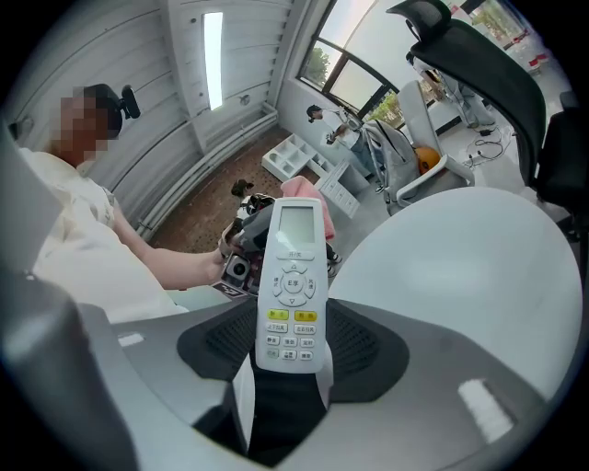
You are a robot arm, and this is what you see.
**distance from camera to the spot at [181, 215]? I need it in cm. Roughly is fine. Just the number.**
210

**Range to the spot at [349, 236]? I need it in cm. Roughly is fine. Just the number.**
205

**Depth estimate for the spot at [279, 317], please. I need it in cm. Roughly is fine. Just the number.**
9

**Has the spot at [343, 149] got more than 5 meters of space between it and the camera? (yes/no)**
no

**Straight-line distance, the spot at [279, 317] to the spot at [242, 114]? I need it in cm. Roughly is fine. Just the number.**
348

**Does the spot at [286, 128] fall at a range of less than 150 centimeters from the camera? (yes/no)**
no

